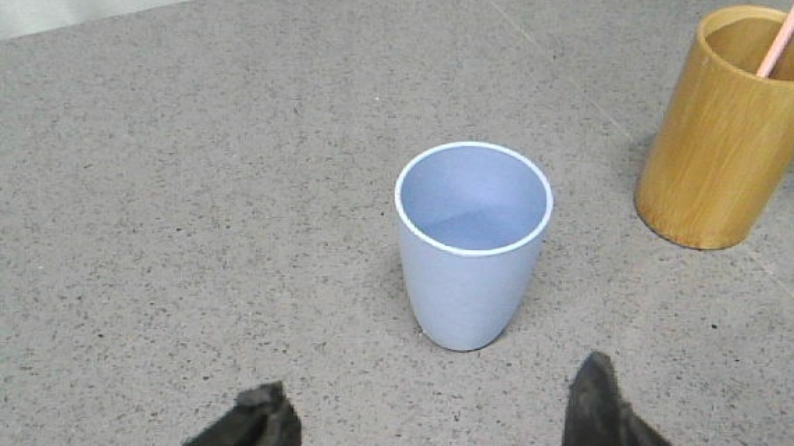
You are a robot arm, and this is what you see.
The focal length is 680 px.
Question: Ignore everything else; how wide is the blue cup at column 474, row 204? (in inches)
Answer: 2.8 in wide.

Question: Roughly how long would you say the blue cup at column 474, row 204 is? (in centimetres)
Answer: My estimate is 11.3 cm.

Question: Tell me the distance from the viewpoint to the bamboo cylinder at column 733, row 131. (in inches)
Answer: 15.2 in or so.

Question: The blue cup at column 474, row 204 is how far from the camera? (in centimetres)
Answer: I'd say 38.2 cm.

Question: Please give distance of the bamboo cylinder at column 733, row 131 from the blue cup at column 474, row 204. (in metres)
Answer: About 0.152 m.

